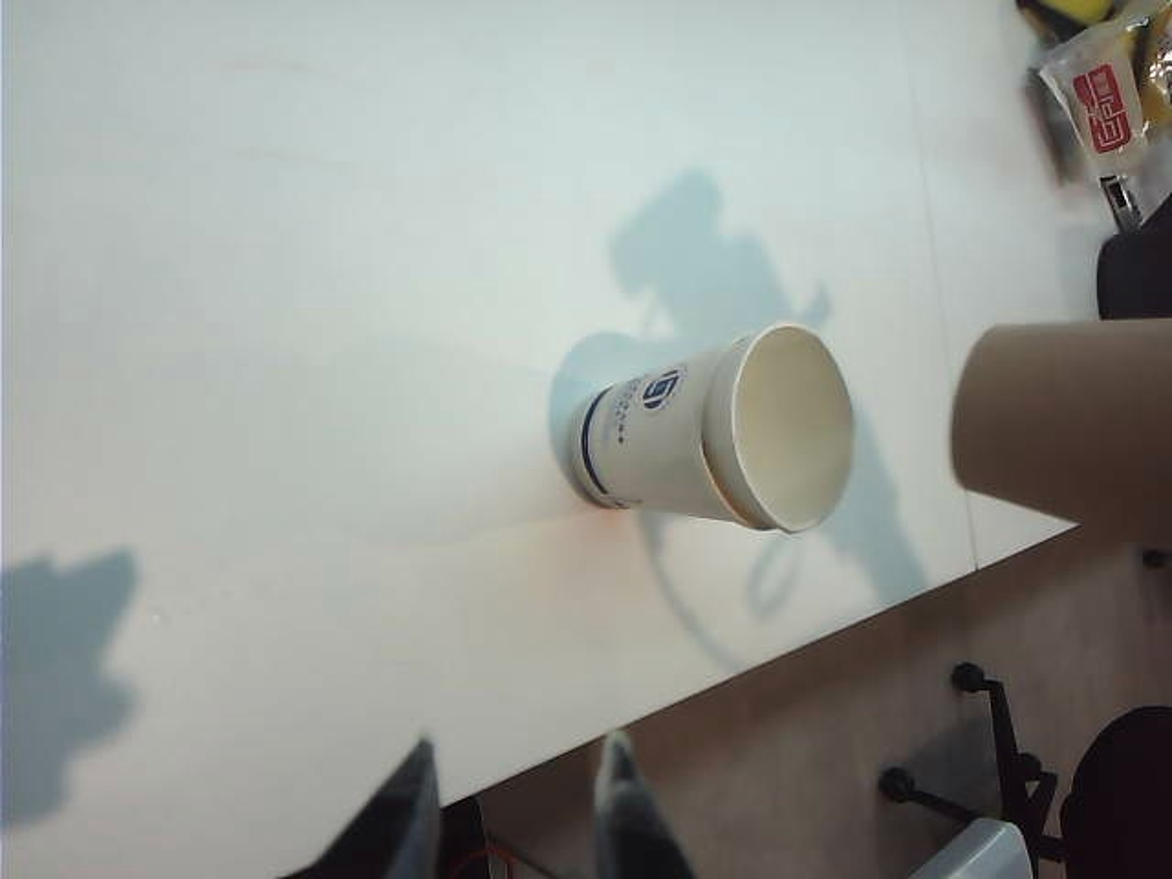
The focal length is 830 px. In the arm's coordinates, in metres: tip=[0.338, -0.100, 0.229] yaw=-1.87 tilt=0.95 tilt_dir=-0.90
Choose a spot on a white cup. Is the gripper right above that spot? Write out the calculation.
White cup: at (698, 431)
Spot straight below the gripper: (147, 683)
Error right in the picture ≈ 0.147 m
Error up in the picture ≈ 0.087 m
Picture right, in the arm's axes = (cos(yaw), sin(yaw)) = (cos(-1.87), sin(-1.87)) = (-0.295, -0.956)
Picture up, in the arm's axes = (-sin(yaw), cos(yaw)) = (0.956, -0.295)
Move = error right × picture right + error up × picture up = 0.147 × (-0.295, -0.956) + 0.087 × (0.956, -0.295) = (0.040, -0.166) m
Target = tip + move = (0.338, -0.100) + (0.040, -0.166) = (0.378, -0.266) m
Length of the move = √(0.040² + (-0.166)²) = 0.171 m
Lined up (within 0.02 m)? 0.171 ≥ 0.02, so no
